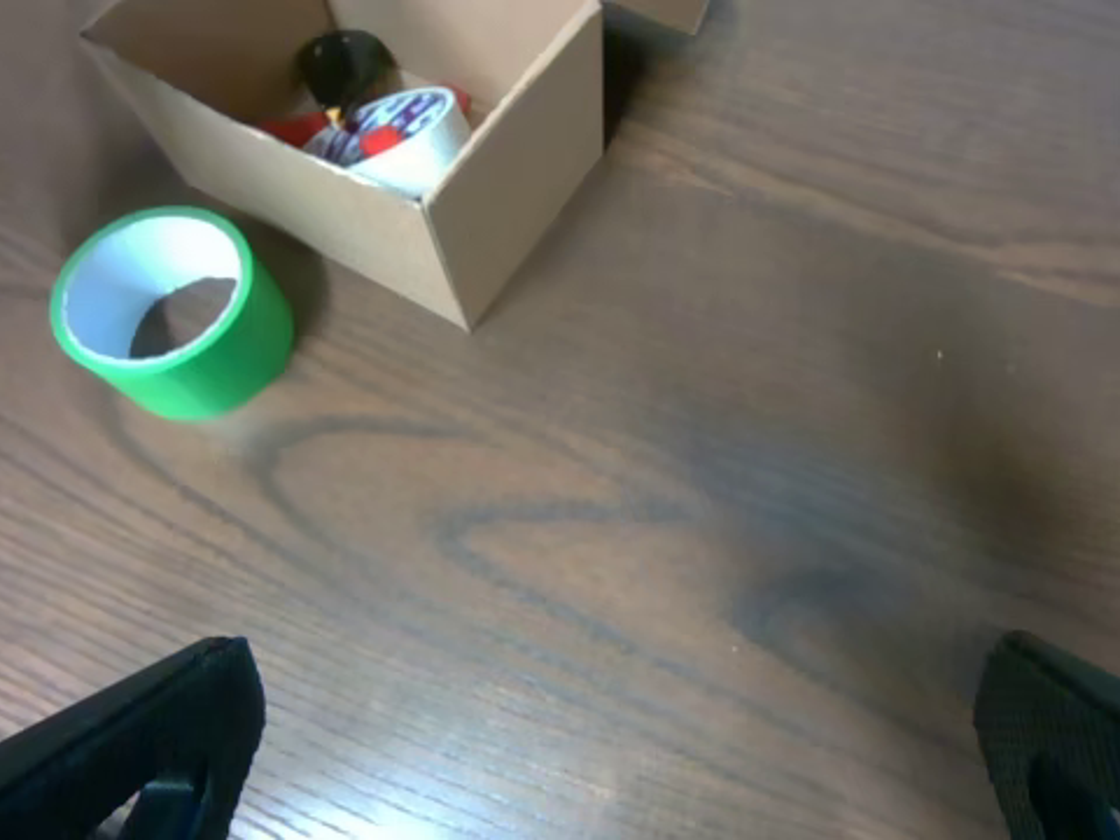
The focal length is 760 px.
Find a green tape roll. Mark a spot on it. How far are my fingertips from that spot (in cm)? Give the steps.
Where the fingertips would meet: pixel (612, 694), depth: about 9.5 cm
Green tape roll: pixel (171, 246), depth: about 36.5 cm
Forward = object depth - fingertip depth = 36.5 - 9.5 = 27.0 cm
Right of the fingertips: about -21.4 cm
Down from the fingertips: about -11.8 cm
Distance = sqrt(forward^2 + right^2 + down^2) = sqrt(27.0^2 + (-21.4)^2 + (-11.8)^2) = 36.4 cm
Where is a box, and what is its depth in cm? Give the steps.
Pixel: (192, 54)
Edges: (173, 164), (591, 164)
Apparent span = 591 - 173 = 418 px
Real span: about 21.9 cm
Depth = focal length * real span / apparent span = 760 * 21.9 / 418 = 39.8 cm
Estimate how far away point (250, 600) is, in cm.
32.8
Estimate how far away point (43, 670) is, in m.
0.316
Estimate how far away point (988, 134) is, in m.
0.432
